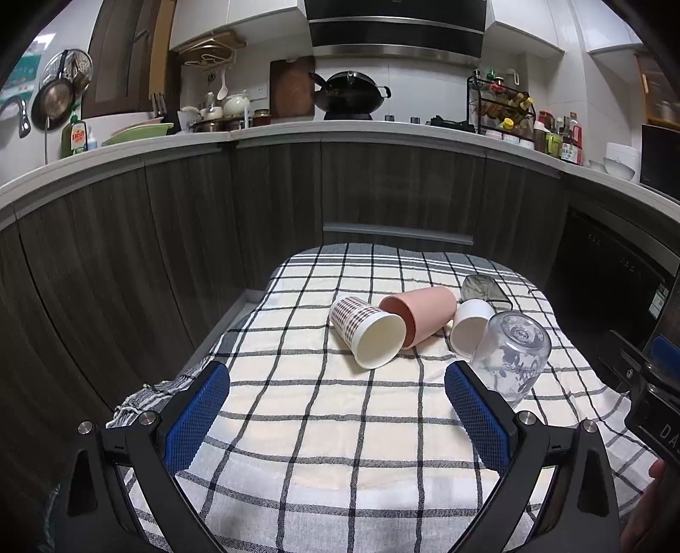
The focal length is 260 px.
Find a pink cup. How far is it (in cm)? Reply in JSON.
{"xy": [419, 315], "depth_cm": 31.1}
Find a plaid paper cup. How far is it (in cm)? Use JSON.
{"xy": [368, 332], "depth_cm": 28.9}
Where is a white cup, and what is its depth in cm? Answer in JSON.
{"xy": [470, 326], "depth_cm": 30.7}
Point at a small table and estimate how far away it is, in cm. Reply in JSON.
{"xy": [298, 447], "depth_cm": 21.9}
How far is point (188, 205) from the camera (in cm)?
73.1
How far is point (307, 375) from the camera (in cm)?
30.4
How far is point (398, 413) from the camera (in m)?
0.26
